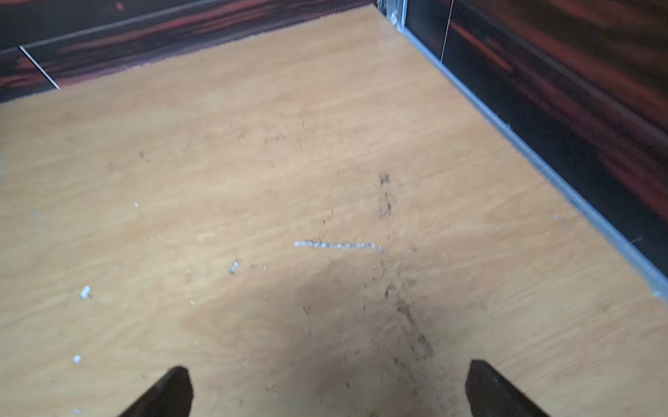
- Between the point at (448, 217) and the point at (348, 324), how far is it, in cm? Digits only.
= 10.7
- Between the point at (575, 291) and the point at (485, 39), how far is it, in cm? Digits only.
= 26.7
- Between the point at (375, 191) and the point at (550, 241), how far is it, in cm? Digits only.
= 12.6
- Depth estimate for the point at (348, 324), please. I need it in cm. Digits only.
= 17.9
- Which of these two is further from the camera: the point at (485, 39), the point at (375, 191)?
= point at (485, 39)
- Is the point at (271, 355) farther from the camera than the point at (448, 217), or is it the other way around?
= point at (448, 217)
